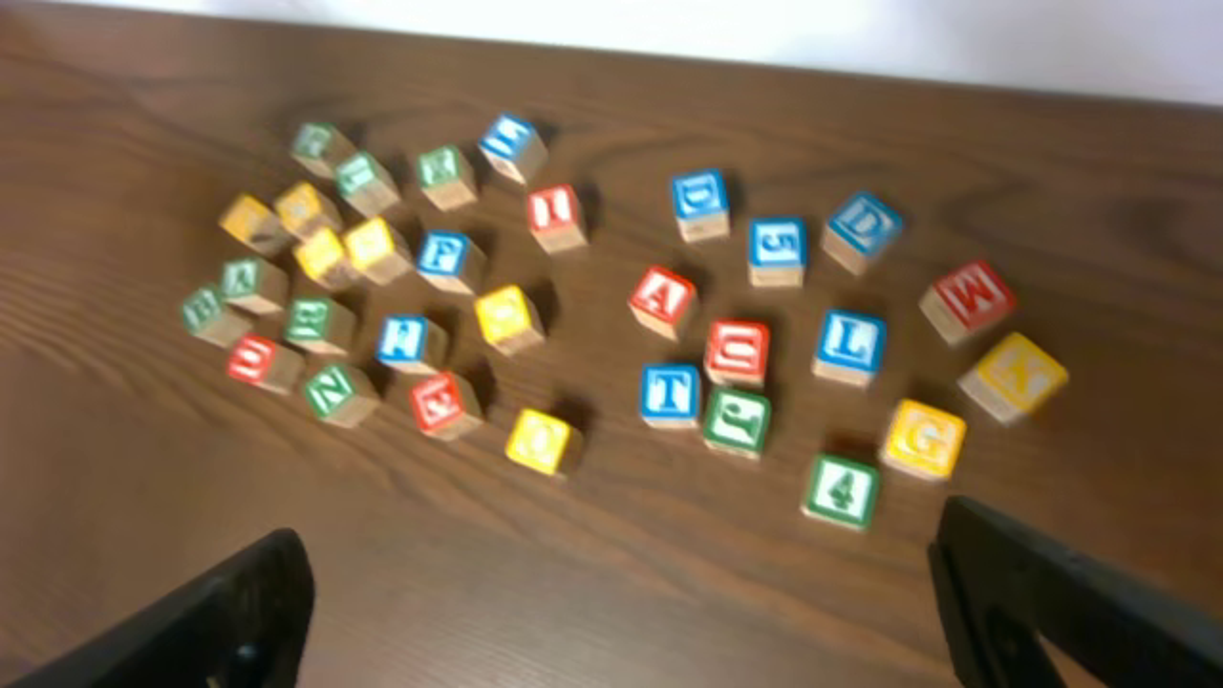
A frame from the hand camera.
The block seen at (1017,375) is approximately 3.8 cm in width.
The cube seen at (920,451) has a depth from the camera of 30.7 cm.
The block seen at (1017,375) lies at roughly 30.6 cm from the camera.
